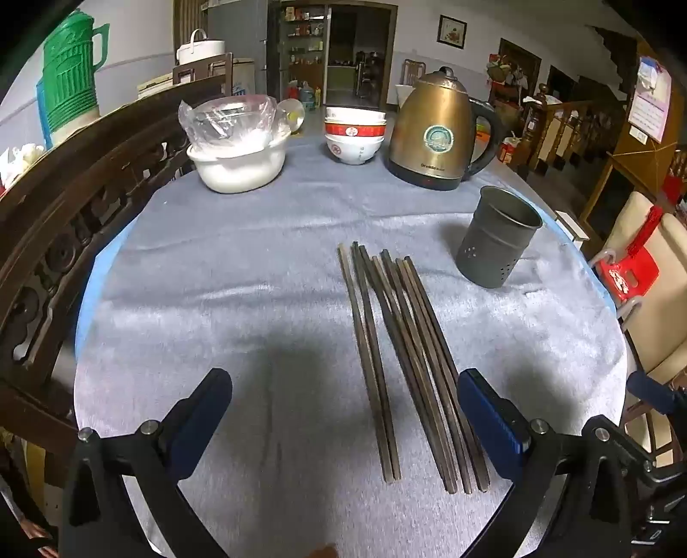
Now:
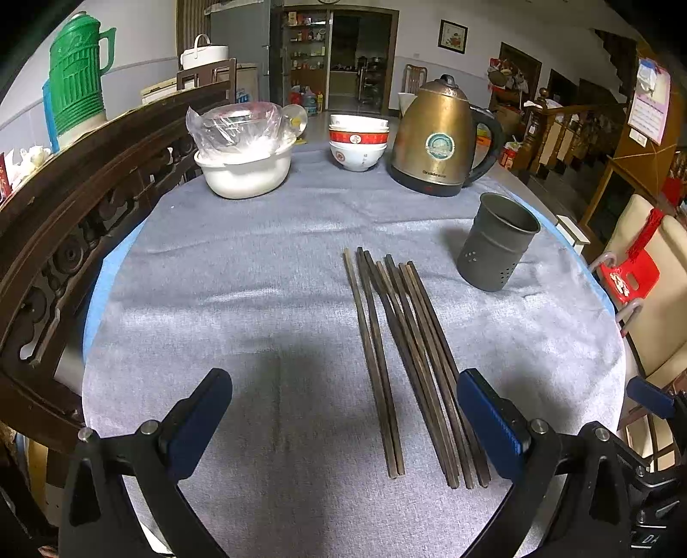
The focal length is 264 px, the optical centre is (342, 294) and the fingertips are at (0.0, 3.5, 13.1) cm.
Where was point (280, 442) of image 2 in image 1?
[272, 447]
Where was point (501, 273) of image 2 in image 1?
[501, 269]
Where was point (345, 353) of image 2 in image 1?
[339, 353]
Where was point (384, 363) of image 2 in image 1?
[379, 363]
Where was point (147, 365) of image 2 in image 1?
[137, 366]
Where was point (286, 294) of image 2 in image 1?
[279, 291]
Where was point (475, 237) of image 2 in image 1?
[475, 232]
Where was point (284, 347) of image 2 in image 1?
[276, 346]
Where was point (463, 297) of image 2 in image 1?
[462, 294]
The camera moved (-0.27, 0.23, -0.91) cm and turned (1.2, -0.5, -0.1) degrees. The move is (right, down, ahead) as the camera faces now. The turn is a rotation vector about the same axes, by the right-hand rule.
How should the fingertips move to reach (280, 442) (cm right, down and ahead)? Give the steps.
In image 1: (272, 447)
Lens distortion: too large to triangulate
Depth by eye ≈ 15.2 cm
Right of the camera ≈ -4.1 cm
Down from the camera ≈ 9.8 cm
Offset = (right, down, depth) − fingertips = (-4.1, 9.8, 15.2) − (0.0, 3.5, 13.1) = (-4.1, 6.3, 2.1) cm
Would closing now pinch that exact spot? no
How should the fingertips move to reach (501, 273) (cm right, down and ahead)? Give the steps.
In image 1: (501, 269)
Lens distortion: too large to triangulate
Depth by eye ≈ 23.5 cm
Right of the camera ≈ 16.2 cm
Down from the camera ≈ -2.2 cm
Offset = (right, down, depth) − fingertips = (16.2, -2.2, 23.5) − (0.0, 3.5, 13.1) = (16.2, -5.7, 10.4) cm
Would closing now pinch that exact spot? no
